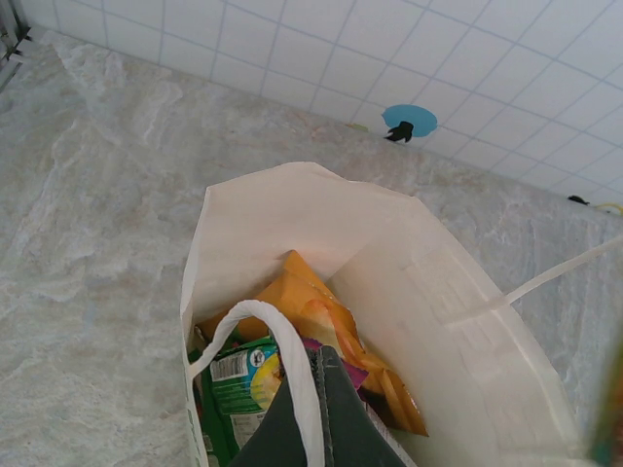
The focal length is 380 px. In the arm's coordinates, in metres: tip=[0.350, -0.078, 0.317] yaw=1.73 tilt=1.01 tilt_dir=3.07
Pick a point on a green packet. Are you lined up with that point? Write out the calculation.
Green packet: at (234, 375)
Where the gripper would land if it went straight down: (215, 414)
Offset right in the image ~ 0.007 m
Offset up in the image ~ 0.024 m
Image right, in the arm's axes = (cos(yaw), sin(yaw)) = (cos(1.73), sin(1.73)) = (-0.159, 0.987)
Image up, in the arm's axes = (-sin(yaw), cos(yaw)) = (-0.987, -0.159)
Move = offset right * image right + offset up * image up = 0.007 * (-0.159, 0.987) + 0.024 * (-0.987, -0.159) = (-0.025, 0.003) m
Goal = tip + move = (0.350, -0.078) + (-0.025, 0.003) = (0.325, -0.075) m
Length of the move = sqrt((-0.025)**2 + 0.003**2) = 0.025 m
Lined up (within 0.02 m)? 0.025 >= 0.02, so no
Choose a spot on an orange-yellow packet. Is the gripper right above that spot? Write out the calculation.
Orange-yellow packet: at (316, 306)
Where the gripper would land if it went straight down: (215, 414)
Offset right in the image ~ 0.059 m
Offset up in the image ~ 0.070 m
Image right, in the arm's axes = (cos(yaw), sin(yaw)) = (cos(1.73), sin(1.73)) = (-0.159, 0.987)
Image up, in the arm's axes = (-sin(yaw), cos(yaw)) = (-0.987, -0.159)
Move = offset right * image right + offset up * image up = 0.059 * (-0.159, 0.987) + 0.070 * (-0.987, -0.159) = (-0.078, 0.047) m
Goal = tip + move = (0.350, -0.078) + (-0.078, 0.047) = (0.272, -0.031) m
Length of the move = sqrt((-0.078)**2 + 0.047**2) = 0.091 m
Lined up (within 0.02 m)? 0.091 >= 0.02, so no
